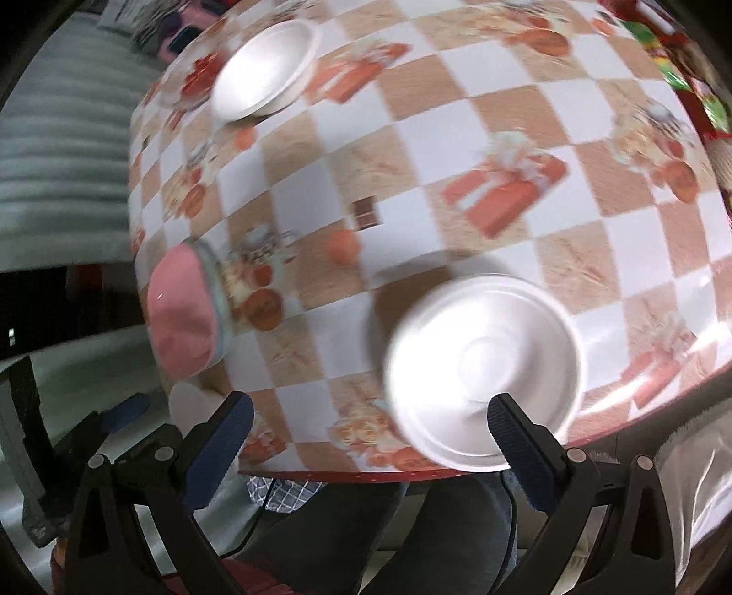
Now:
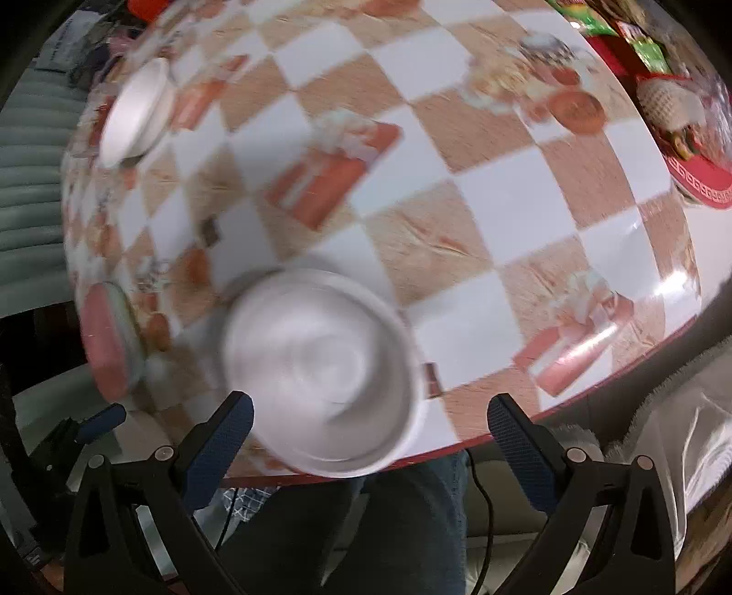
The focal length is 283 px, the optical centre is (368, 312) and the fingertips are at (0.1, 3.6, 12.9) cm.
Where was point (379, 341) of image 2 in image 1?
[534, 348]
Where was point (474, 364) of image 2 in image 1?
[594, 375]
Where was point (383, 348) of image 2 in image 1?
[536, 355]
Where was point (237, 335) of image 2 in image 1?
[416, 326]
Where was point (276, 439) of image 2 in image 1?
[419, 430]
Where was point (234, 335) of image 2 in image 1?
[413, 325]
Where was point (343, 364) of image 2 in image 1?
[491, 366]
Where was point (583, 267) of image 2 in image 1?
[673, 308]
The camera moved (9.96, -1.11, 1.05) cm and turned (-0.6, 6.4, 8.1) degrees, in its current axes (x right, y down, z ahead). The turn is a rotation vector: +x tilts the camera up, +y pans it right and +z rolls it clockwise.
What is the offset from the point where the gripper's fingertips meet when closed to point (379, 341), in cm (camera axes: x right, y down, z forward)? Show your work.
Same point in image 1: (534, 348)
Lens distortion: too large to triangulate
Estimated depth: about 19.1 cm
Right of the camera = (x - centre x) * depth / focal length = (379 - 368) * 19.1 / 283 = 0.7 cm
Down from the camera = (y - centre y) * depth / focal length = (341 - 312) * 19.1 / 283 = 2.0 cm
From the fingertips = (right, down, depth) - fingertips = (0.7, 2.0, 19.1) - (0.1, 3.6, 12.9) = (0.6, -1.6, 6.2) cm
If I closed now, would that point be between the fingertips? no
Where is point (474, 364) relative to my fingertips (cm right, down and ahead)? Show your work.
Same point in image 1: (594, 375)
Lens distortion: too large to triangulate
Estimated depth: about 18.7 cm
Right of the camera: about 7.5 cm
Down from the camera: about 3.7 cm
From the fingertips = (right, down, depth) - fingertips = (7.5, 3.7, 18.7) - (0.1, 3.6, 12.9) = (7.4, 0.1, 5.8) cm
If I closed now, would that point be between the fingertips? no
